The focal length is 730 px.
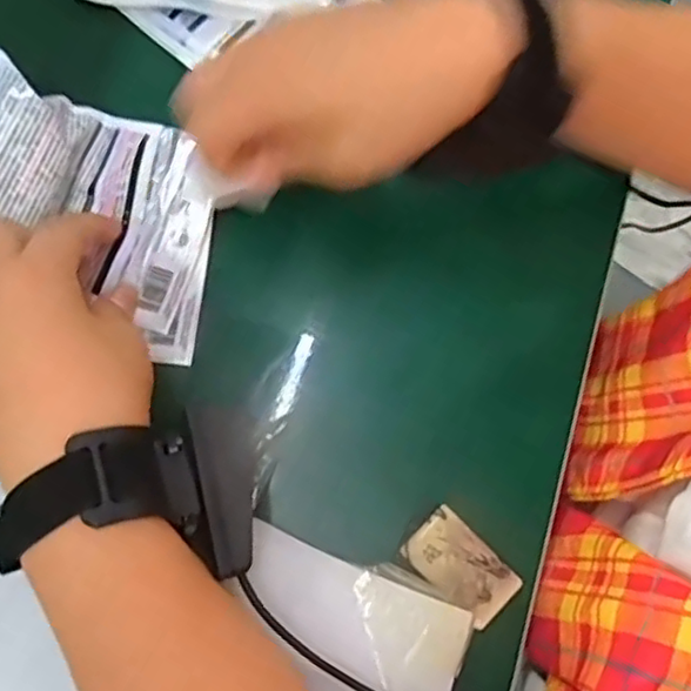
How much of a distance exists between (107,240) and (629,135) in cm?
24.9

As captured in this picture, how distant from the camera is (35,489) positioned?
25.5 cm

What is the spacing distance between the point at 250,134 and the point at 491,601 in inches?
9.04

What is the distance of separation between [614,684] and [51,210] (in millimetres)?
313

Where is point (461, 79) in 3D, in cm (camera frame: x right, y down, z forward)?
(4.4, -10.2, 27.8)

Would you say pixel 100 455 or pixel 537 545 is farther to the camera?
pixel 537 545

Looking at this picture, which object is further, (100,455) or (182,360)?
(182,360)

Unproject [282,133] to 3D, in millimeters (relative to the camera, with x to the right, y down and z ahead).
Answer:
(-26, -88, 300)

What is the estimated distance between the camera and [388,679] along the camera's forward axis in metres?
0.301

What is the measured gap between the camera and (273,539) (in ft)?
1.035

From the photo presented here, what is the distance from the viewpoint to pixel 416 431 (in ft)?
1.230

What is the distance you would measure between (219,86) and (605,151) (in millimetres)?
173

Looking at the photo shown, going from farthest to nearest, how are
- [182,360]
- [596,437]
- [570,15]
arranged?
[596,437] → [182,360] → [570,15]

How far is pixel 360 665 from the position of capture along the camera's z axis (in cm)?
30.2

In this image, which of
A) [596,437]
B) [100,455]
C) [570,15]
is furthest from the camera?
[596,437]

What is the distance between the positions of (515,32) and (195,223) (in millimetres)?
174

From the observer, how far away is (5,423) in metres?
0.275

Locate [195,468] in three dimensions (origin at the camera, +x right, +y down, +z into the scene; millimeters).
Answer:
(-60, 49, 290)

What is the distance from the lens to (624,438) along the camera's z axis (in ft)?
1.218

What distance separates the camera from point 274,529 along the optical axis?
1.041ft

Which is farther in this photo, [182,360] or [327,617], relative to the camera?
[182,360]

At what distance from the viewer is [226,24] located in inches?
15.24

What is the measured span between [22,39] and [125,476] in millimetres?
541
